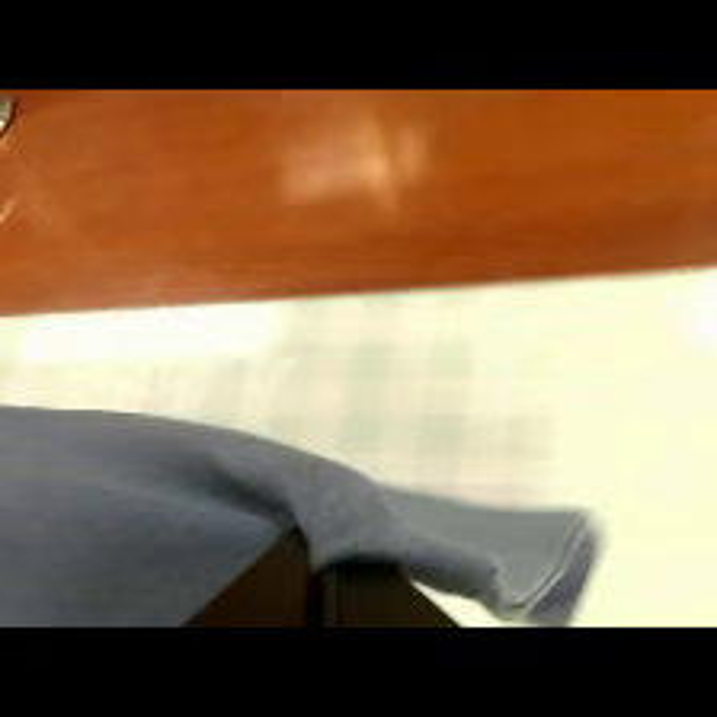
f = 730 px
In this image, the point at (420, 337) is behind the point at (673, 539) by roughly 0.150 metres.
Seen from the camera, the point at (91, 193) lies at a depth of 0.876 metres.
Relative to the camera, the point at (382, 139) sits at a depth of 0.739 metres.
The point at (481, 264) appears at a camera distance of 0.736 metres.
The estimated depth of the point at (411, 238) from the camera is 0.755 metres.
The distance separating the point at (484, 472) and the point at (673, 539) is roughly 0.153 metres.
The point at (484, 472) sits 0.639 metres from the camera.
